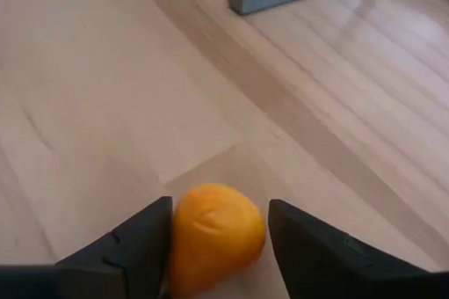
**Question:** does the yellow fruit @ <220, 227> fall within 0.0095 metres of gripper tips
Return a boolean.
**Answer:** False

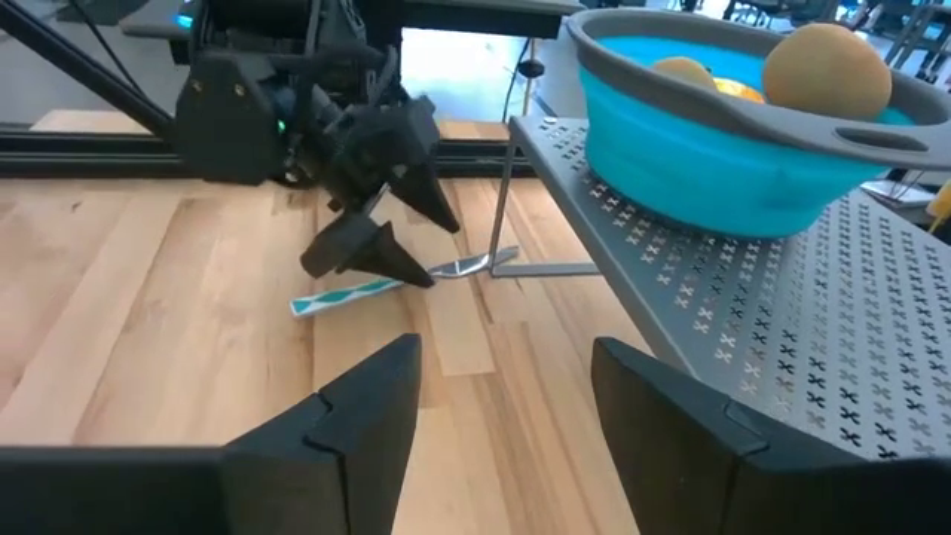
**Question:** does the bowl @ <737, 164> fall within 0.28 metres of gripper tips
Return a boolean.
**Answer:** True

